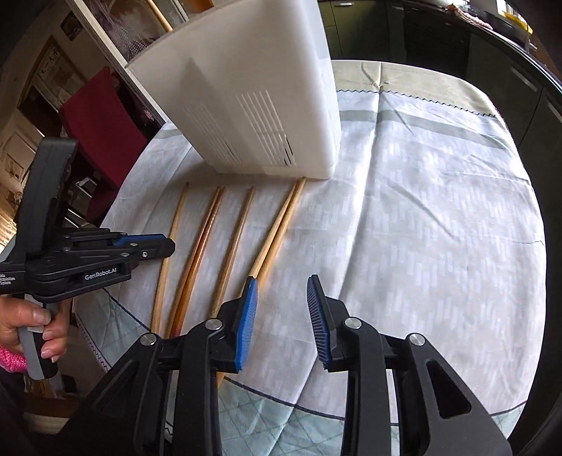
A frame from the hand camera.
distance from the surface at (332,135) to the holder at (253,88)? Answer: ~6.8 cm
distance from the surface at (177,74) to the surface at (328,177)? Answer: ~14.8 cm
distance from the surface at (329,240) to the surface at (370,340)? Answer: ~10.1 cm
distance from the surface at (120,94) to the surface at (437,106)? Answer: ~141.7 cm
